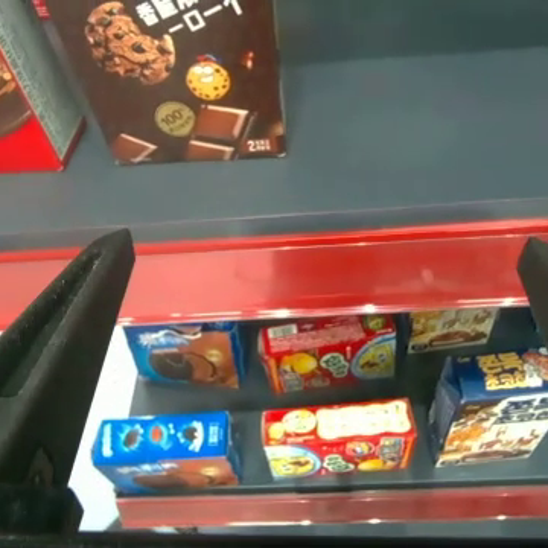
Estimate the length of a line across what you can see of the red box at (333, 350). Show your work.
Real size ≈ 14.0 cm
Edge pixels: (264, 359), (395, 343)
Size in the image = √((395 − 264)² + (359 − 343)²) = 132 px
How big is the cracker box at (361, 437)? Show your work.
Real size ≈ 14.0 cm
Edge pixels: (264, 446), (414, 433)
Size in the image = √((414 − 264)² + (446 − 433)²) = 151 px
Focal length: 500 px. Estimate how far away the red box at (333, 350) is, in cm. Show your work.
Distance = focal length × real size ÷ size in the image = 500 × 14.0 ÷ 132 = 53.0 cm
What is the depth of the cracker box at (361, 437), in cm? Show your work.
Distance = focal length × real size ÷ size in the image = 500 × 14.0 ÷ 151 = 46.4 cm
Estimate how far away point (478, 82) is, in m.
0.27
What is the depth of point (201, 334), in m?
0.52
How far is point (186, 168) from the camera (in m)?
0.24
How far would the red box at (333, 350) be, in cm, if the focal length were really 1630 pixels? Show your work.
Distance = focal length × real size ÷ size in the image = 1630 × 14.0 ÷ 132 = 172.9 cm
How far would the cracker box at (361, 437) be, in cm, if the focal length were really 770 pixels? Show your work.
Distance = focal length × real size ÷ size in the image = 770 × 14.0 ÷ 151 = 71.4 cm
